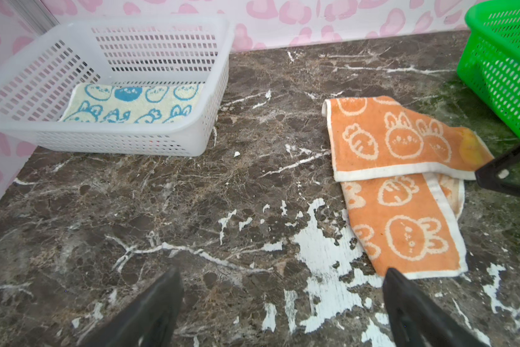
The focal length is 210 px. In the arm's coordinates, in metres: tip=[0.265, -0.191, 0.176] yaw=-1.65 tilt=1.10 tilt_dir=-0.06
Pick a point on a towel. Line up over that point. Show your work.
Towel: at (402, 160)
Going straight down, the gripper lands at: (283, 306)
Offset right in the picture ≈ 0.163 m
Offset up in the picture ≈ 0.149 m
Picture right, in the arm's axes = (cos(yaw), sin(yaw)) = (cos(-1.65), sin(-1.65)) = (-0.079, -0.997)
Picture up, in the arm's axes = (-sin(yaw), cos(yaw)) = (0.997, -0.079)
Move = offset right × picture right + offset up × picture up = 0.163 × (-0.079, -0.997) + 0.149 × (0.997, -0.079) = (0.136, -0.174) m
New position = tip + move = (0.265, -0.191) + (0.136, -0.174) = (0.401, -0.365) m
Distance to move = √(0.136² + (-0.174)²) = 0.221 m
Already lined up (within 0.02 m)? 0.221 ≥ 0.02, so no
